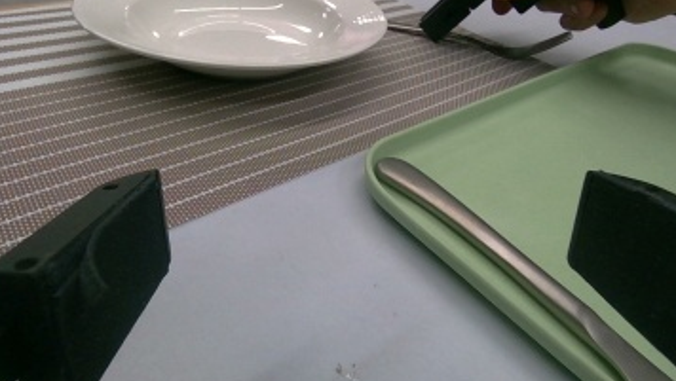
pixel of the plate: 228,14
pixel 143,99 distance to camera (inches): 9.5
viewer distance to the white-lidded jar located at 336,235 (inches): white-lidded jar not found
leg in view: no
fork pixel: 515,52
